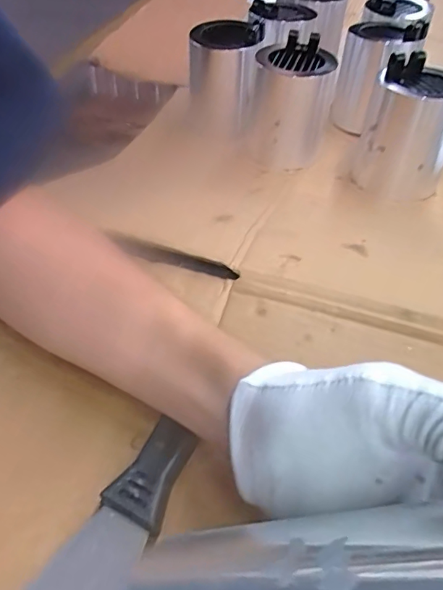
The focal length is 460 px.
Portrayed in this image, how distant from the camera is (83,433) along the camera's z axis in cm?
25.5

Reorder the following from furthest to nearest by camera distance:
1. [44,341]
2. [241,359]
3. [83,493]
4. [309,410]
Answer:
1. [44,341]
2. [83,493]
3. [241,359]
4. [309,410]

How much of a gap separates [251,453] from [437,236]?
0.317 metres

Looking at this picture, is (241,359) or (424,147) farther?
(424,147)

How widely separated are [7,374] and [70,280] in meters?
0.082

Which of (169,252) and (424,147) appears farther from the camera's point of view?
(424,147)

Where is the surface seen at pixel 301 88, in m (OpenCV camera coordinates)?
(0.082, -0.214, 0.467)

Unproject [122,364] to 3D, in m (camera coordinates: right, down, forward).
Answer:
(-0.050, 0.035, 0.237)

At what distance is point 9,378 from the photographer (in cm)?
27.7

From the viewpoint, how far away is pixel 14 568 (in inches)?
8.41

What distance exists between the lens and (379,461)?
15.4 cm

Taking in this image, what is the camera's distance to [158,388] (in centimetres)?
22.9

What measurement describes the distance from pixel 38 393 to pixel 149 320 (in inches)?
3.71

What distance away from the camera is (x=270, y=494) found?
0.607 ft

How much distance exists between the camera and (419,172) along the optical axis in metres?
0.460

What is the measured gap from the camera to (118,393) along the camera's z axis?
10.73 inches

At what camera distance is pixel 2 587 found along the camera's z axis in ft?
0.686

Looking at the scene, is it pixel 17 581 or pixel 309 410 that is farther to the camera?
pixel 17 581

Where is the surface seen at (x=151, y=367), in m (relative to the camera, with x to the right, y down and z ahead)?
(-0.034, 0.035, 0.225)

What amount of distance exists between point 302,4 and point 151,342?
0.582 metres

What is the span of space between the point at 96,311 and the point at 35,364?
0.253 feet

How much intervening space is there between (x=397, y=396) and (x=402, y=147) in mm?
376

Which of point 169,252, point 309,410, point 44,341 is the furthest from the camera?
point 169,252
